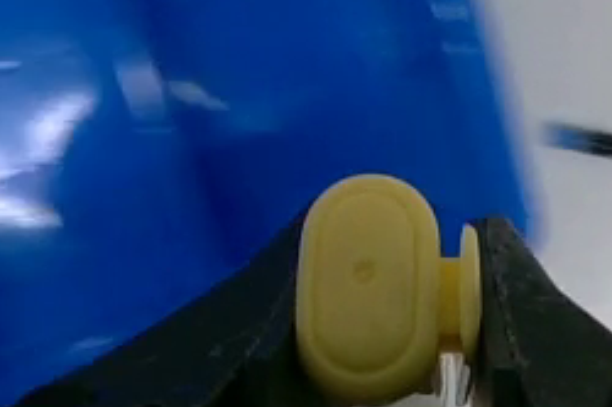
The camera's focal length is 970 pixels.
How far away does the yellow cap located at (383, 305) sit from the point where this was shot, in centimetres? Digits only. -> 10.5
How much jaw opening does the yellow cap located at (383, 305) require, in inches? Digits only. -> 0.8
